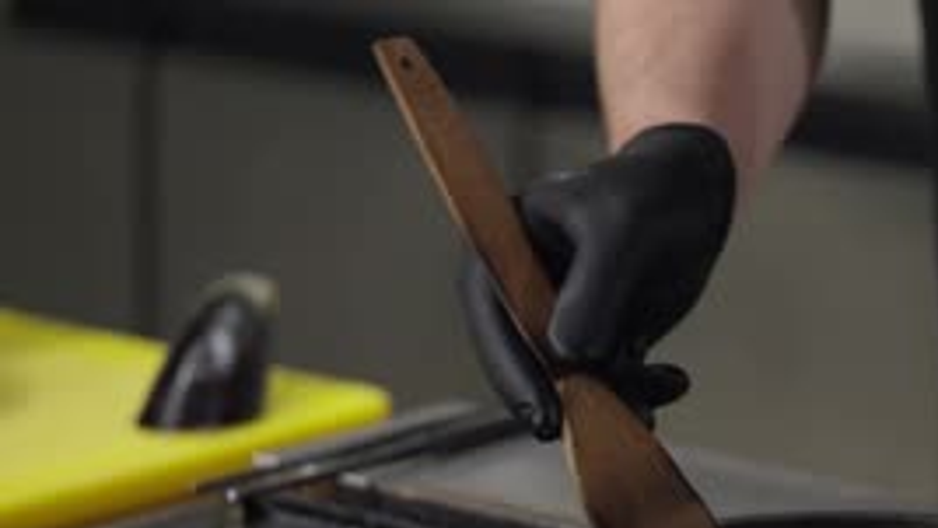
Camera-wise, the dark eggplant at (218, 358) or the wooden spatula at (600, 424), which is closer?
Answer: Looks like the wooden spatula.
What's the straight distance from the wooden spatula at (600, 424) over to the dark eggplant at (218, 358)?
Answer: The distance is about 63 cm.
